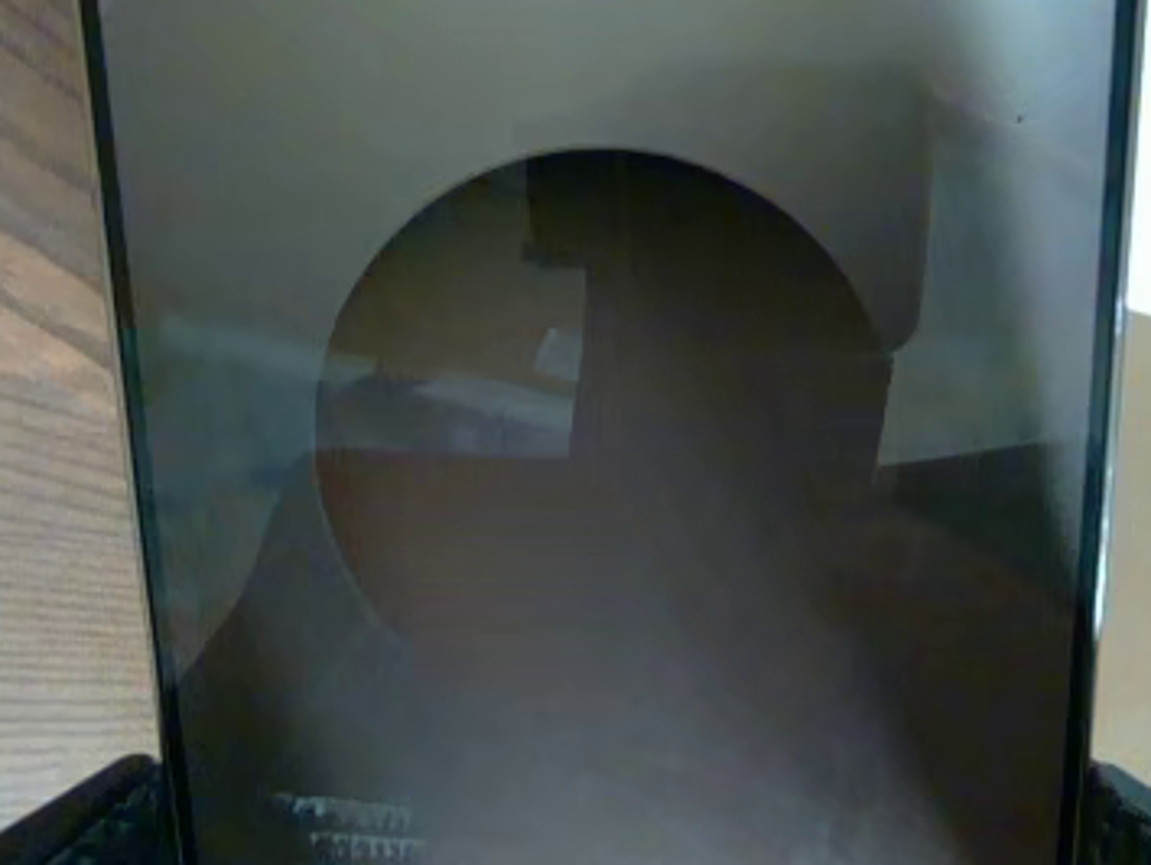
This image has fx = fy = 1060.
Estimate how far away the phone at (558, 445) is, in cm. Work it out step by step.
Real size ≈ 8.0 cm
Edges: (131, 445), (1107, 445)
Apparent size = 1107 - 131 = 976 px
Depth = focal length * real size / apparent size = 1060 * 8.0 / 976 = 8.7 cm
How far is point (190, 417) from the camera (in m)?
0.09
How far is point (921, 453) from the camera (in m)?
0.09
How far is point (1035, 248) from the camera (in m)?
0.08
